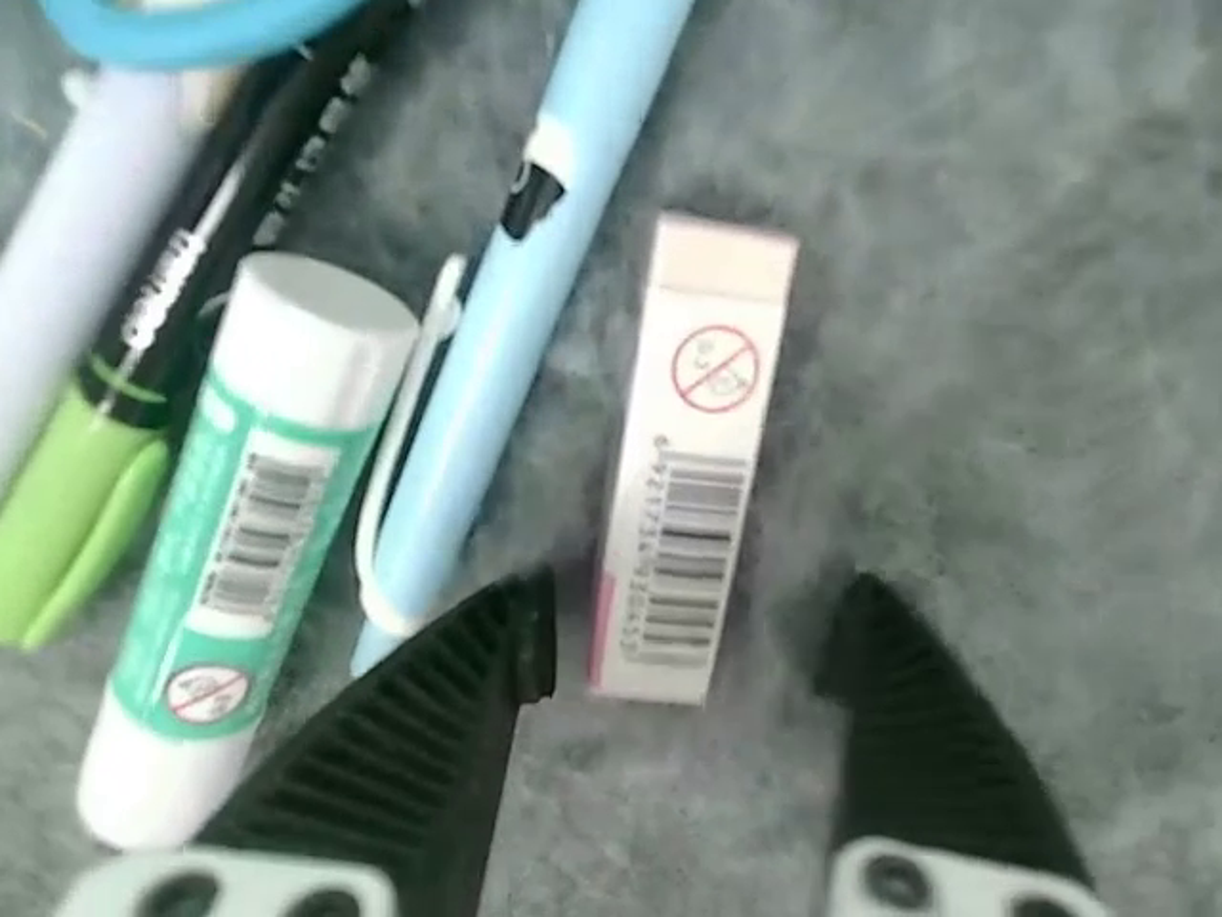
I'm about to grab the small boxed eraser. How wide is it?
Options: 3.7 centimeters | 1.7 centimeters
1.7 centimeters
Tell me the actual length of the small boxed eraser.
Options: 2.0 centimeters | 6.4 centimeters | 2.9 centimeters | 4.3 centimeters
6.4 centimeters
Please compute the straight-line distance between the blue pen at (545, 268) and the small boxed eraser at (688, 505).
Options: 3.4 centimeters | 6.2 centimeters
3.4 centimeters
